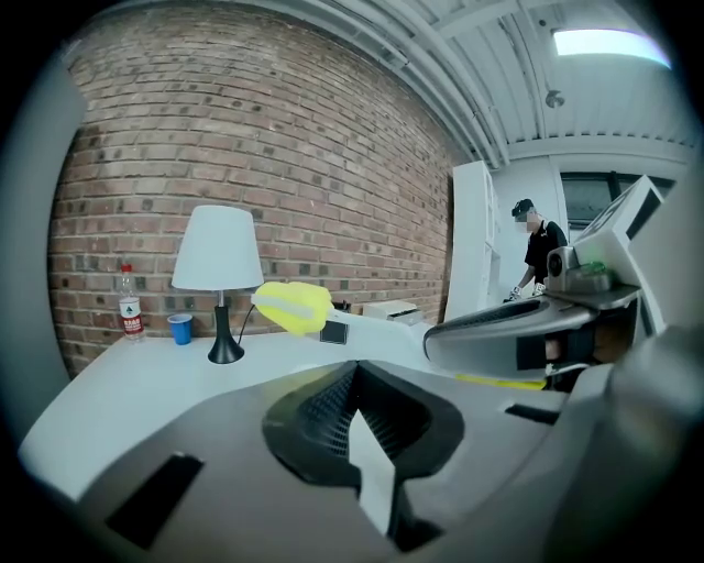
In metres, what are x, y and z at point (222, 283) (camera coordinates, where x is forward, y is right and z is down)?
(0.263, -0.243, 0.009)

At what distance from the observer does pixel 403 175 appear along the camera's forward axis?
84.9cm

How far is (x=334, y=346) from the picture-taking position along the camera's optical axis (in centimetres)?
49.5

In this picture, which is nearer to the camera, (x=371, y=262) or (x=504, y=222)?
(x=371, y=262)

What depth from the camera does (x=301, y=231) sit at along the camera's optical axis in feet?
1.885

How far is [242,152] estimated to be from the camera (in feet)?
1.343

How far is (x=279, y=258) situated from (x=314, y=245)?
0.448 feet

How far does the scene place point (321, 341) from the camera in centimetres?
51.5

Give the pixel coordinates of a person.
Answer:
(537, 250)

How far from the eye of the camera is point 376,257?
79.7cm

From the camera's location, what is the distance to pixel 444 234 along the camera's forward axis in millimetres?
1193

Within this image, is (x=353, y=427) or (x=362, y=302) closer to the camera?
(x=353, y=427)

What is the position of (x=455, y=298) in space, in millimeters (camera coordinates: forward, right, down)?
(1130, 773, 152)

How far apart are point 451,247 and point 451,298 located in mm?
445

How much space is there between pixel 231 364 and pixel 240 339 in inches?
3.67

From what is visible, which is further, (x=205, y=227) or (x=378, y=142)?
(x=378, y=142)

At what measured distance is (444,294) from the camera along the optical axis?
4.255 feet

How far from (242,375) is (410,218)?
3.372ft
